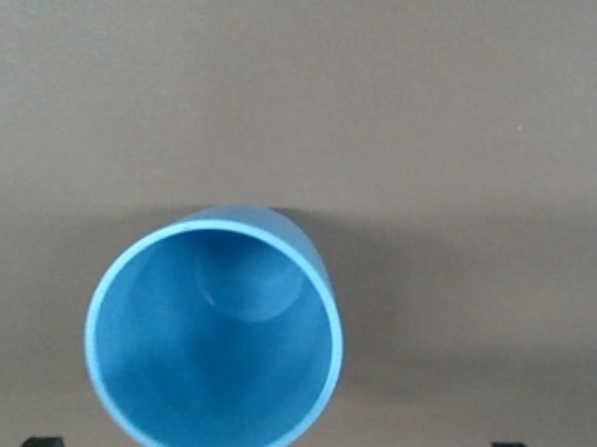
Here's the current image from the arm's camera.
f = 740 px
Query: How far does the camera sit from point x=563, y=190? Roughly is fine. Spell it out.
Result: thirty-two centimetres
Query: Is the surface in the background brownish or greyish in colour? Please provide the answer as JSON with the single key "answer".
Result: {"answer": "yes"}
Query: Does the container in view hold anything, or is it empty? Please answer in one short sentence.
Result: The container appears to be empty.
Query: Which one is more in the foreground, point x=408, y=339 or point x=97, y=353?
Result: point x=97, y=353
Query: Where along the depth axis is point x=421, y=375, counting from the camera? Roughly is fine. Spell it out.
Result: thirty-four centimetres
Query: I'd like the distance from the camera to the empty blue cup at x=217, y=336. Roughly is fine. Spell it out.
Result: thirty-two centimetres
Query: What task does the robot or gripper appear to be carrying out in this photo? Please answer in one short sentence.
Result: The gripper appears to be positioned above a cup, possibly in order to pick it up.
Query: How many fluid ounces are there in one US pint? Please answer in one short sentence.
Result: There are 16 US fluid ounces in one US pint.
